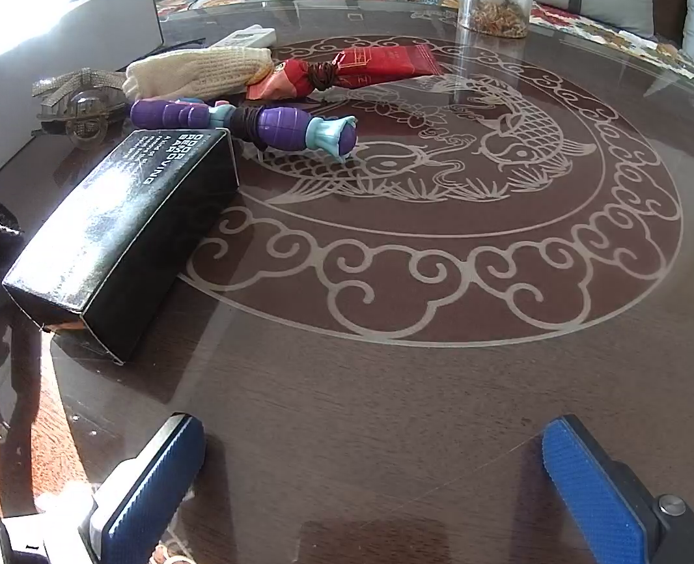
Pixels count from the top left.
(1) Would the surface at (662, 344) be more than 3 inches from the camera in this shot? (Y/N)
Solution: Y.
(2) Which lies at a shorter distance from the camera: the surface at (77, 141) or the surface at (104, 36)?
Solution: surface at (77, 141)
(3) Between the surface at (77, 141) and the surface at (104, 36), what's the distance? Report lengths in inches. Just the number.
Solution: 7.2
